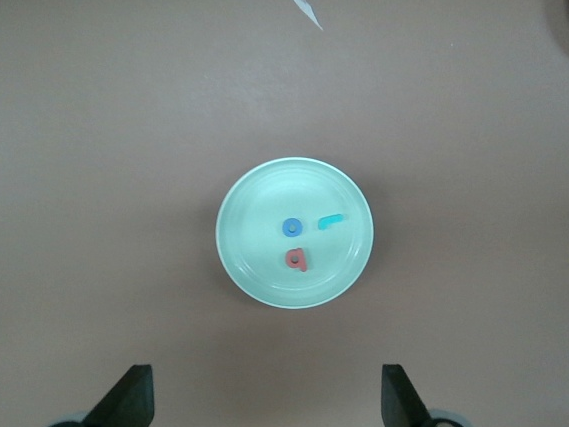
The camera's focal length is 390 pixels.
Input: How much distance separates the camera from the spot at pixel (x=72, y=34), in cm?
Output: It's roughly 46.0 cm from the lens.
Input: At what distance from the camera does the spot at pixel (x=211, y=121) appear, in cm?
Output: Roughly 48.3 cm from the viewpoint.
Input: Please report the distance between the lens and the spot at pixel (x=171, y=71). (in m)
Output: About 0.470 m from the camera.
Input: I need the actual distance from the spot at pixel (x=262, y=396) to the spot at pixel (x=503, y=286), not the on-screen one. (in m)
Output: My estimate is 0.380 m.
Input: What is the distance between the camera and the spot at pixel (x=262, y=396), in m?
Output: About 0.557 m from the camera.
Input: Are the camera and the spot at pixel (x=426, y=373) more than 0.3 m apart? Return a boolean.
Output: True
